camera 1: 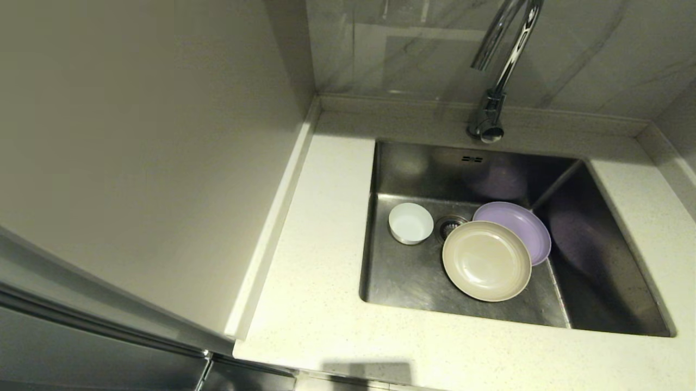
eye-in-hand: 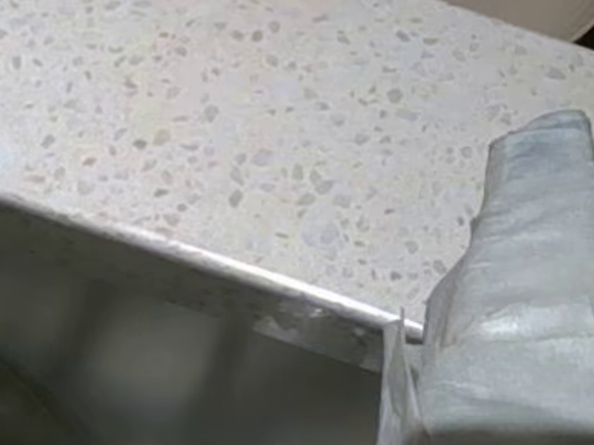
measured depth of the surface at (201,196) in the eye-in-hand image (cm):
27
